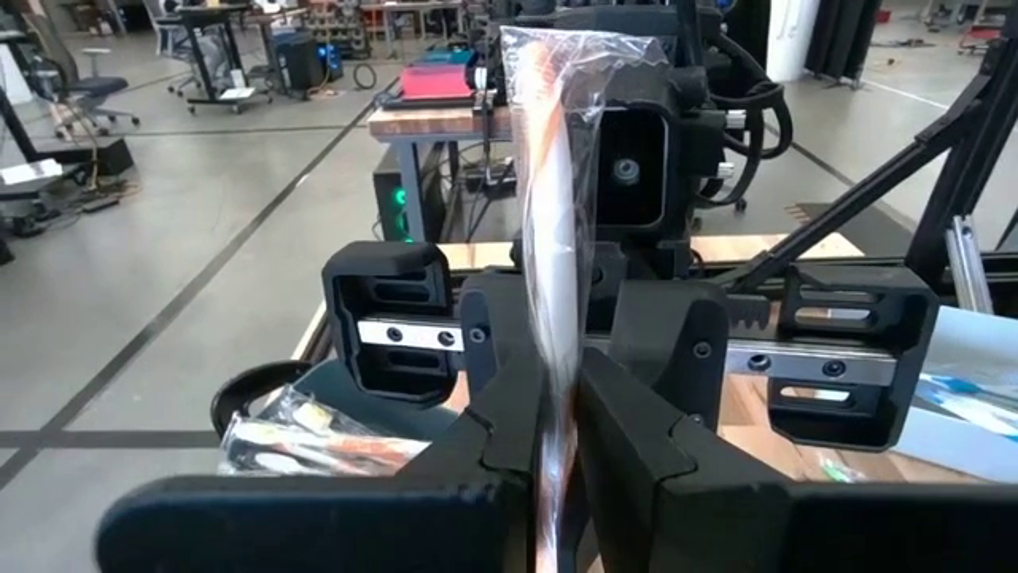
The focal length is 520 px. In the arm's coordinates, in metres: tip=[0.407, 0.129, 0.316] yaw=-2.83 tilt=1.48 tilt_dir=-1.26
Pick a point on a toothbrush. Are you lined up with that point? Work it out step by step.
Toothbrush: pixel (554, 253)
Where the gripper would land if lowered vertically: (559, 380)
Offset right in the image ≈ 0.001 m
Offset up in the image ≈ 0.000 m
Image right, in the arm's axes = (cos(yaw), sin(yaw)) = (cos(-2.83), sin(-2.83)) = (-0.952, -0.307)
Image up, in the arm's axes = (-sin(yaw), cos(yaw)) = (0.307, -0.952)
Move = offset right × image right + offset up × image up = 0.001 × (-0.952, -0.307) + 0.000 × (0.307, -0.952) = (-0.001, 0.000) m
New position = tip + move = (0.407, 0.129) + (-0.001, 0.000) = (0.406, 0.129) m
Distance to move = √((-0.001)² + 0.000²) = 0.001 m
Lined up (within 0.02 m)? 0.001 < 0.02, so yes
